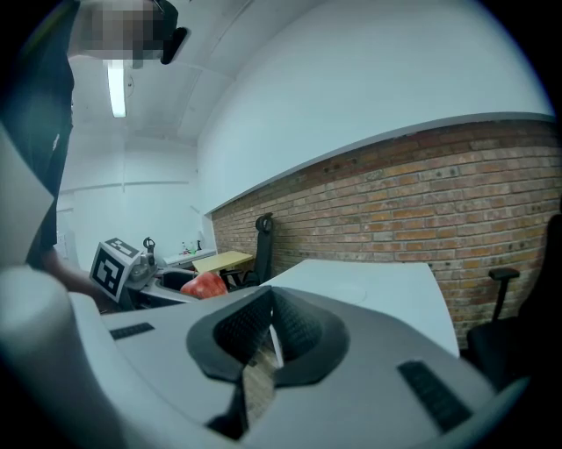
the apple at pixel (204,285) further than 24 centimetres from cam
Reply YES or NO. NO.
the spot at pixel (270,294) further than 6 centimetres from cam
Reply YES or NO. YES.
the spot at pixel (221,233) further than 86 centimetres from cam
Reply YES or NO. YES.
